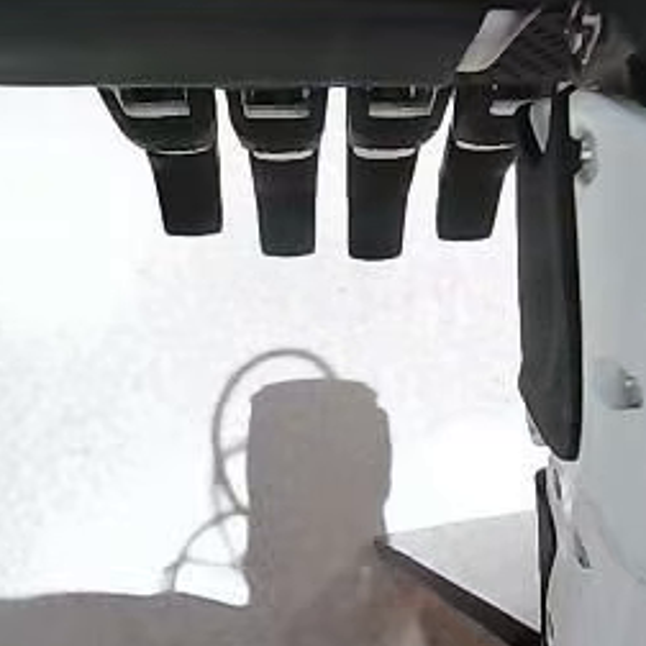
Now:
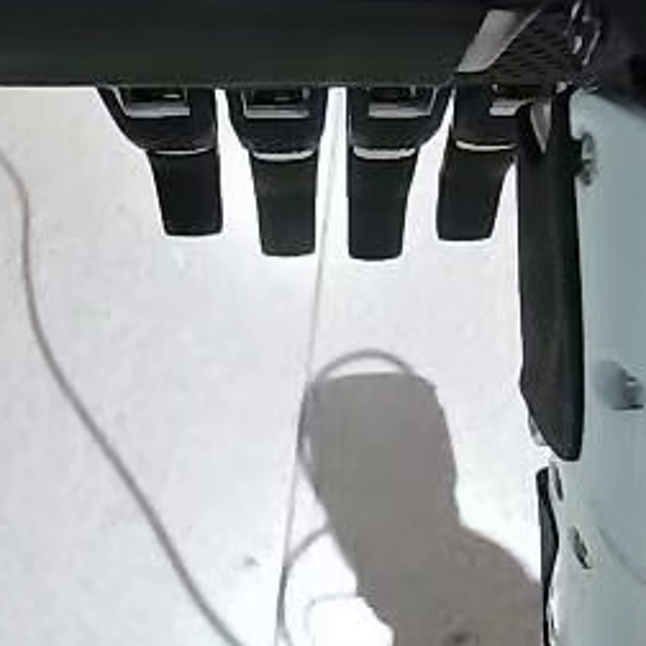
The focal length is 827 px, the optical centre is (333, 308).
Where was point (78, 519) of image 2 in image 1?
out of view
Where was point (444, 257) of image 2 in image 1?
out of view
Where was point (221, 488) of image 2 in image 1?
out of view
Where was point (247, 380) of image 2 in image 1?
out of view
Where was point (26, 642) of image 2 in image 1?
out of view
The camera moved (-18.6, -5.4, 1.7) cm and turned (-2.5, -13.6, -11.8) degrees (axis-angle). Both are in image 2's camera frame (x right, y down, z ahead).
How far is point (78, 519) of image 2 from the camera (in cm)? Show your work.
Match in image 1: out of view, so can't triangulate
Estimated depth ≈ 55.2 cm
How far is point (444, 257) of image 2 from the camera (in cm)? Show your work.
Match in image 1: out of view, so can't triangulate
Estimated depth ≈ 58.2 cm
